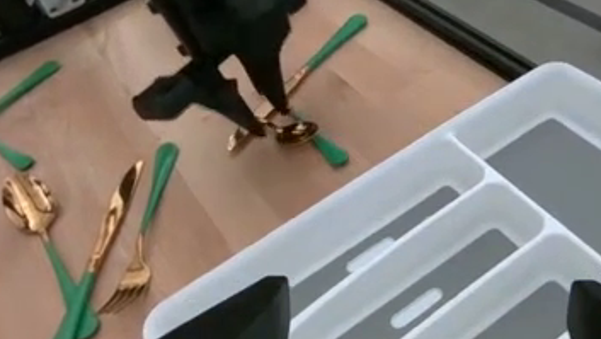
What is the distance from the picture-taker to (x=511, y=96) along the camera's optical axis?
435 mm

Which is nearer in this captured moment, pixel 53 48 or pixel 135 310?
pixel 135 310

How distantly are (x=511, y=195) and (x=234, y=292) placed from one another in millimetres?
207

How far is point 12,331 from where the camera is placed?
1.519 ft

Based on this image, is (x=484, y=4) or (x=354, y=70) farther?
(x=484, y=4)

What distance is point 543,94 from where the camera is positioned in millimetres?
444

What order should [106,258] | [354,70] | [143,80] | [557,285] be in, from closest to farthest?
[557,285] → [106,258] → [354,70] → [143,80]

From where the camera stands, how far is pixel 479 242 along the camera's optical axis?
0.394 meters

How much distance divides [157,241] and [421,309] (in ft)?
0.778

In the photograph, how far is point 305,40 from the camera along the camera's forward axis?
637 mm

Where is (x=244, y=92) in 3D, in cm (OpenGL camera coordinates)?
(-5.6, 8.0, -59.8)

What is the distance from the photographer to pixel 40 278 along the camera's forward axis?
0.494 m

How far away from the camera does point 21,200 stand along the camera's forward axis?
1.780 ft

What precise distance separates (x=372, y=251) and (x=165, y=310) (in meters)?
0.152

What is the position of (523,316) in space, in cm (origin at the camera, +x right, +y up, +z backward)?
(14.9, -9.8, -34.5)

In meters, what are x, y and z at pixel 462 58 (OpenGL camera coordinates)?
(0.164, 0.112, -0.546)

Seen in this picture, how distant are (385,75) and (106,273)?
1.040 ft

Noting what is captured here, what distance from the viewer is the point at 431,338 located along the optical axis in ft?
1.111

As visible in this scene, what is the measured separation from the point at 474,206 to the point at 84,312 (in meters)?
0.313

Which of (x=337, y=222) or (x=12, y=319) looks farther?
(x=12, y=319)

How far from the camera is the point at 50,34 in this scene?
784mm

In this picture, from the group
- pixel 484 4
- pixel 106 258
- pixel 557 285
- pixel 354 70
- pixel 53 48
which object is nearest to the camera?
pixel 557 285

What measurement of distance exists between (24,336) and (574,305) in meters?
0.457
